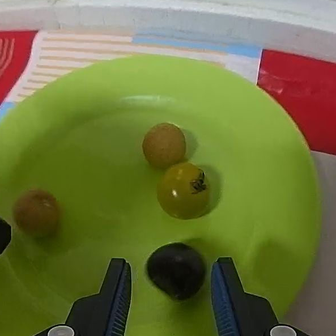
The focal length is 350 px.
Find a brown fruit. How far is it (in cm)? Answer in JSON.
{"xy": [36, 212], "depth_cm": 17.9}
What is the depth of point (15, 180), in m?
0.212
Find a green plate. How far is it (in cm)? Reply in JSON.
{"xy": [64, 136], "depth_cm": 23.1}
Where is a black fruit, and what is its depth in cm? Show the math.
Pixel: (175, 270)
Endpoints: (154, 251), (201, 287)
Apparent size = √((201 − 154)² + (287 − 251)²) = 59 px
Actual size ≈ 2.8 cm
Distance from the camera = focal length × actual size / apparent size = 350 × 2.8 / 59 = 16.6 cm
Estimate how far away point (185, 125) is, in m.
0.222
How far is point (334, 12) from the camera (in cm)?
21.5
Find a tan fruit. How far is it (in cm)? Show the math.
Pixel: (164, 144)
Endpoints: (143, 156), (184, 135)
Apparent size = √((184 − 143)² + (156 − 135)²) = 46 px
Actual size ≈ 2.6 cm
Distance from the camera = focal length × actual size / apparent size = 350 × 2.6 / 46 = 19.8 cm
